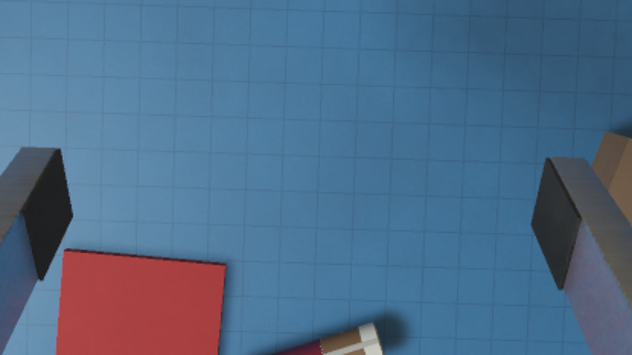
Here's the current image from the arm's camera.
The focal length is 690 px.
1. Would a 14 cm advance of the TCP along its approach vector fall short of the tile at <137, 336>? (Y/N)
N.
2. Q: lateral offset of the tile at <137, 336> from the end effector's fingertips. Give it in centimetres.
left: 5.8
